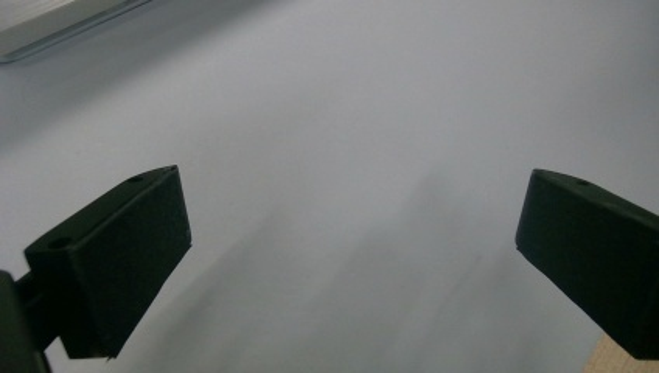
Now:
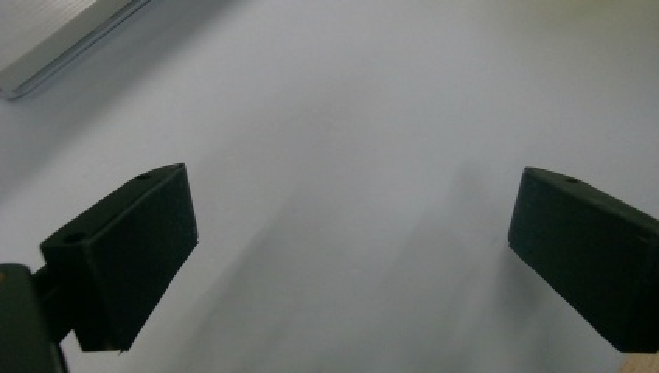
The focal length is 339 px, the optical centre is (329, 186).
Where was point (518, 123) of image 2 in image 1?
[502, 159]
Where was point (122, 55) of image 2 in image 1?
[131, 39]
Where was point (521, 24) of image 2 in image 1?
[506, 76]
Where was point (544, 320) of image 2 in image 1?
[520, 333]
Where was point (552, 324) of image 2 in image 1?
[526, 336]
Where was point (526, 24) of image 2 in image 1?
[510, 77]
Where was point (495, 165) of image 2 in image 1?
[482, 192]
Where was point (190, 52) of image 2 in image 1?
[204, 49]
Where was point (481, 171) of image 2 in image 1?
[470, 196]
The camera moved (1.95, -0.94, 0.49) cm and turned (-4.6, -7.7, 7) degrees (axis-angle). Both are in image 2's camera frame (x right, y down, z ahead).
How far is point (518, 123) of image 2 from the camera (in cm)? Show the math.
Same point in image 1: (502, 159)
Lens distortion: small
Without the rotation = (502, 159) rotated by (4.6, 7.7, -7) degrees = (560, 102)
Parallax in x = 560 - 518 = 42 px
Pixels from centre = 560 - 329 = 231 px
Depth = (focal length * move right - pixels from centre * move ahead) / parallax = (339 * 1.95 - 231 * 0.49) / 42 = (661.05 - 113.19) / 42 = 547.86 / 42 = 13.0 cm
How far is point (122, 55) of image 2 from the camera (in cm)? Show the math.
Same point in image 1: (131, 39)
Lens distortion: small
Without the rotation = (131, 39) rotated by (4.6, 7.7, -7) degrees = (165, 39)
Parallax in x = 165 - 122 = 43 px
Pixels from centre = 165 - 329 = -164 px
Depth = (focal length * move right - pixels from centre * move ahead) / parallax = (339 * 1.95 - (-164) * 0.49) / 43 = (661.05 - (-80.36)) / 43 = 741.41 / 43 = 17.2 cm
